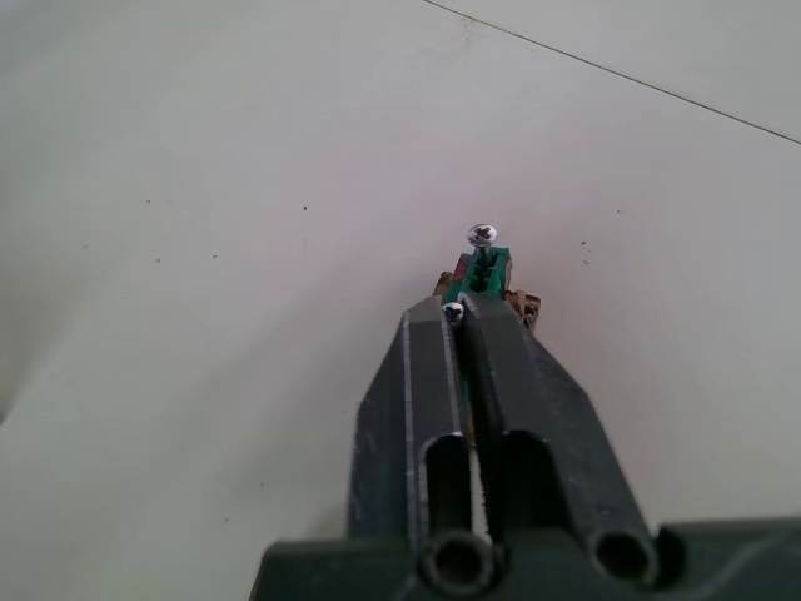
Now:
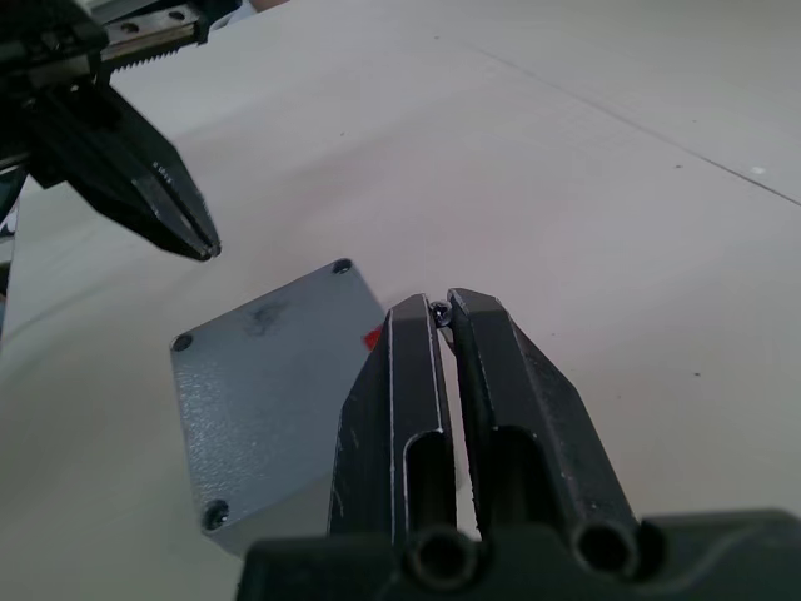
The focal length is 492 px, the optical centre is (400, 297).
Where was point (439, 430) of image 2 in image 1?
on the gripper
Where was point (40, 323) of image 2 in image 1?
out of view
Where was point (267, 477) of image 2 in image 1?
out of view
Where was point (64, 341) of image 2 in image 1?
out of view
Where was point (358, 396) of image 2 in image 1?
on the gripper
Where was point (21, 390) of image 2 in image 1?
out of view
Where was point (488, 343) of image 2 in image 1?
on the gripper
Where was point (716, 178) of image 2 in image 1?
out of view
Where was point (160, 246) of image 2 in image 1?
out of view
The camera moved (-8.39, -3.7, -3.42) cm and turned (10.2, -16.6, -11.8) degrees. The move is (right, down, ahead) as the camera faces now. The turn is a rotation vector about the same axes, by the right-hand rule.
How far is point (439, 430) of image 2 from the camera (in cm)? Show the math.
Same point in image 1: it moves with the camera, so can't triangulate
Depth ~ 6.3 cm
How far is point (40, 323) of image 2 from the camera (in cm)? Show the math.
Same point in image 1: out of view, so can't triangulate
Depth ~ 27.8 cm
